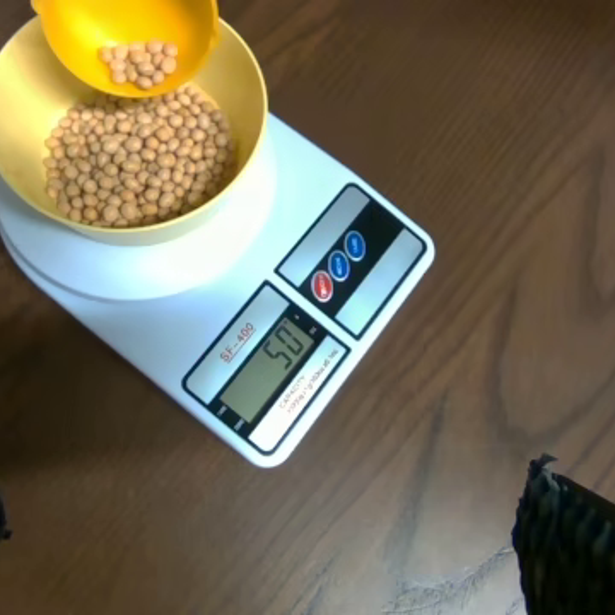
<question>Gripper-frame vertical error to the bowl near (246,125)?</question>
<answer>36 mm up</answer>
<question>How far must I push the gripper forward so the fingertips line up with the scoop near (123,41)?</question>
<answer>219 mm</answer>
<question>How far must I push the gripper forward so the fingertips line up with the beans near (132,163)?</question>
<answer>191 mm</answer>
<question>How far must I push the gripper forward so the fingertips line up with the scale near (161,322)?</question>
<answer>167 mm</answer>
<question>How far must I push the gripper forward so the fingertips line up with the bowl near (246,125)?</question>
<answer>195 mm</answer>
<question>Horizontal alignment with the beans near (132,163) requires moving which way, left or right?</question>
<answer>left</answer>
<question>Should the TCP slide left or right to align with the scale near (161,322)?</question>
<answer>left</answer>
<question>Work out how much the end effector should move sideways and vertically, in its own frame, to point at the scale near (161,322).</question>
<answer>49 mm left / 52 mm down</answer>
